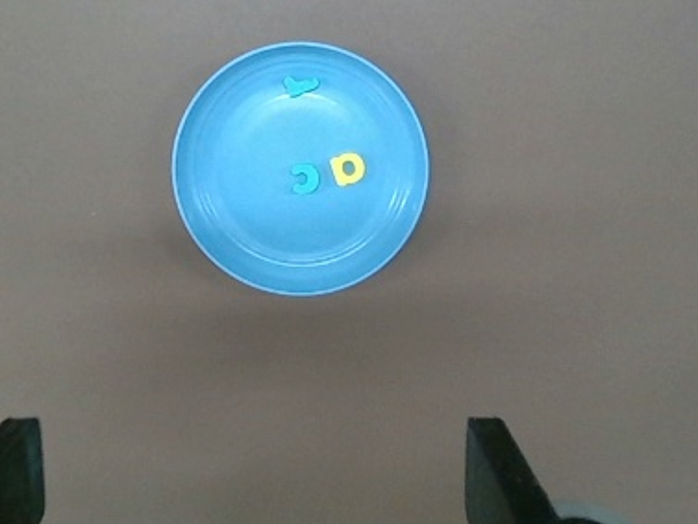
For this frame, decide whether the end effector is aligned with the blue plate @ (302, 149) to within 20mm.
no
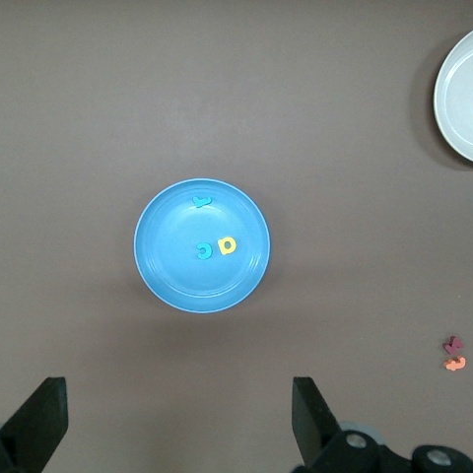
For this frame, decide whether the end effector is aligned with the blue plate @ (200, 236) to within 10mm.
no
